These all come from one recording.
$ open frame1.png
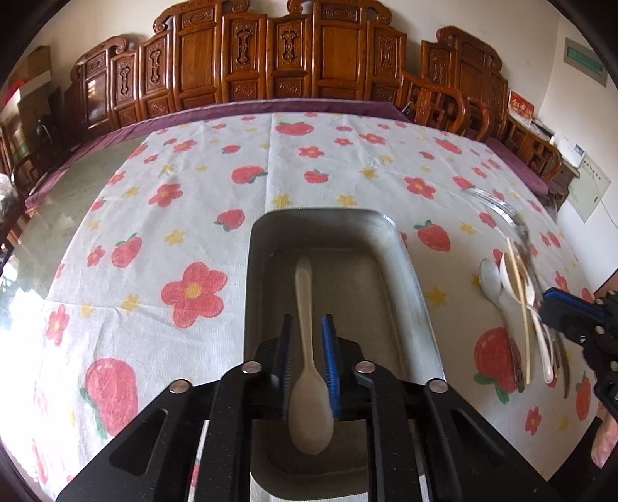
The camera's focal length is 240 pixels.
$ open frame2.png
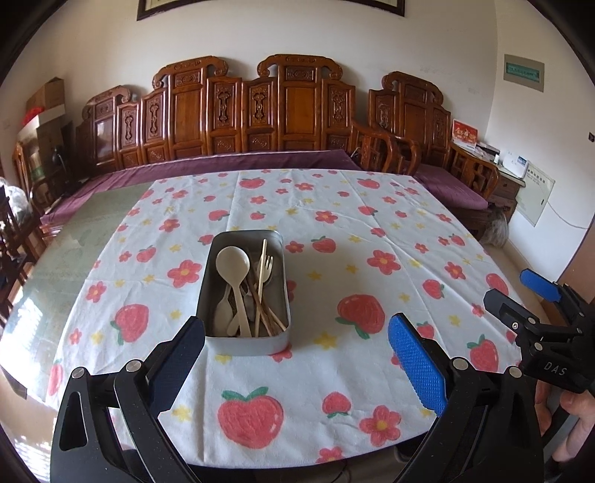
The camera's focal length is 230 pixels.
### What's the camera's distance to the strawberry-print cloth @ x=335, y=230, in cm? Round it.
51

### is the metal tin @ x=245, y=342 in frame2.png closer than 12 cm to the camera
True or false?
false

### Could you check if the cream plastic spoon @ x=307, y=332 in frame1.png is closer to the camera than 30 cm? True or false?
true

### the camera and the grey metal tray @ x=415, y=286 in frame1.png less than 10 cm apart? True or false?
false

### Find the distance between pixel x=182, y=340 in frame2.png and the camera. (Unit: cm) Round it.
9

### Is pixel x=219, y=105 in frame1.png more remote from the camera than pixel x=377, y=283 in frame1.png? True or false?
true

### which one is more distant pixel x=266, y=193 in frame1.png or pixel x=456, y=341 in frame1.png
pixel x=266, y=193 in frame1.png

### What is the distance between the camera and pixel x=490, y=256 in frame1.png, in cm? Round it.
26

